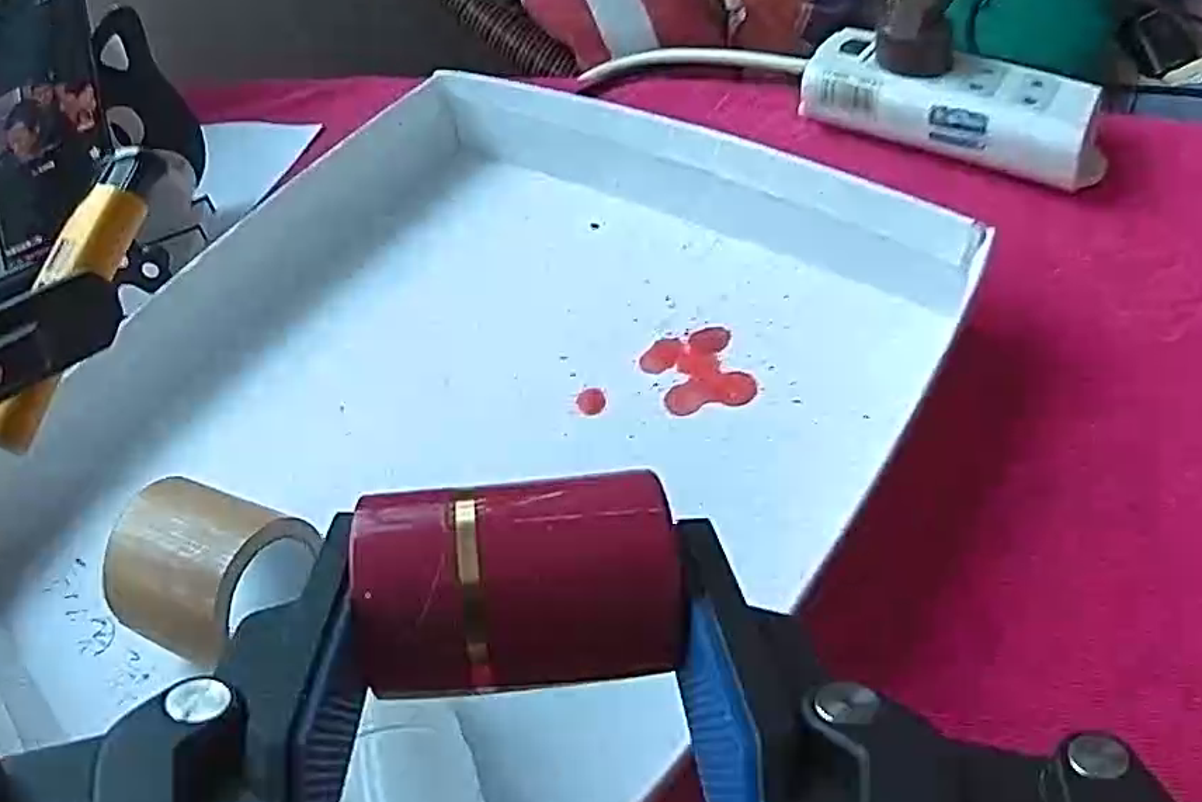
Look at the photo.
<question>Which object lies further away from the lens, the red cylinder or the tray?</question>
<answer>the tray</answer>
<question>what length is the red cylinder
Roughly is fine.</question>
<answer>4 cm</answer>
